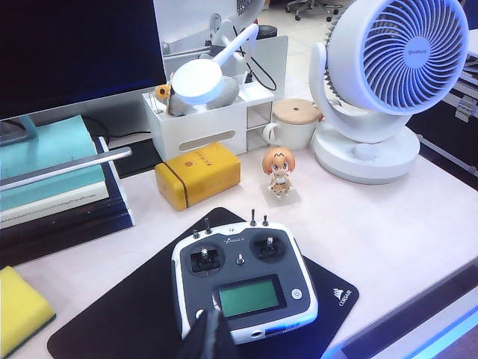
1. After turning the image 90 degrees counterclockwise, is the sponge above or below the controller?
Below.
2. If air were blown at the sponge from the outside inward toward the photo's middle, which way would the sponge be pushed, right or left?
Right.
